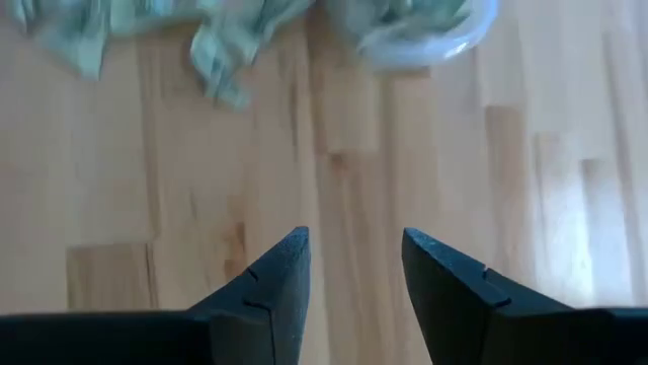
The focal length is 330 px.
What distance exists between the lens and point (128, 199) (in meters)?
0.171

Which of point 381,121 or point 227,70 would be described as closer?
point 227,70

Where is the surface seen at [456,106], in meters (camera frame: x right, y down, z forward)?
(0.093, -0.056, 0.236)

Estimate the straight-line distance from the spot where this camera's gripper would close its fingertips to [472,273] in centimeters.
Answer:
4.3

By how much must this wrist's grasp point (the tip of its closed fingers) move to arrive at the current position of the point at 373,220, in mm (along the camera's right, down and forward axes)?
(19, 5, 103)

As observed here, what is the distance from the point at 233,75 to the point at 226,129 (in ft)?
0.104

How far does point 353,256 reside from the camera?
0.678ft

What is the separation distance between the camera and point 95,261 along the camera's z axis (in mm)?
165

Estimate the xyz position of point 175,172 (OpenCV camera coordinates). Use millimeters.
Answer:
(-83, -6, 179)

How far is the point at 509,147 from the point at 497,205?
0.046m

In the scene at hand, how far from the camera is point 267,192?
0.633 feet

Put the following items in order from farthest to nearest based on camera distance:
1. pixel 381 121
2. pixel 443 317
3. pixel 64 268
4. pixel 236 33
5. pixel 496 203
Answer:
pixel 496 203
pixel 381 121
pixel 236 33
pixel 64 268
pixel 443 317

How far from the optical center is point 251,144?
0.192 meters

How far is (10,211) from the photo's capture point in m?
0.156

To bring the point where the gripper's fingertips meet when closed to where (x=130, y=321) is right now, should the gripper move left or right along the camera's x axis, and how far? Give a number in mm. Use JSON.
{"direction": "left", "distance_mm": 32}

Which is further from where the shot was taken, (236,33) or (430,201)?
(430,201)

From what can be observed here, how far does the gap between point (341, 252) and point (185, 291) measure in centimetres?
9.1

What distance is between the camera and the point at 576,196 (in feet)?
0.871

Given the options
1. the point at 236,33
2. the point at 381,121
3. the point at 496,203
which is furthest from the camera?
the point at 496,203

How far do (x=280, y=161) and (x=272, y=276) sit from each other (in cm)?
13.0

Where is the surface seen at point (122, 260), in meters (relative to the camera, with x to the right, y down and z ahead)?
(-0.106, 0.040, 0.169)

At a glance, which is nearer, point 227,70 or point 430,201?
point 227,70

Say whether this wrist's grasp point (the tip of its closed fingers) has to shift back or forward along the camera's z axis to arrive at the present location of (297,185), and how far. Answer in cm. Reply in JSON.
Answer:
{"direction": "forward", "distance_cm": 8.9}

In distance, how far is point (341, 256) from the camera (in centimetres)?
20.4

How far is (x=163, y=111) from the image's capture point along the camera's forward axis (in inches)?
7.03

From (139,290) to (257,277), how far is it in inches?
5.30

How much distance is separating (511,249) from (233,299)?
24.1cm
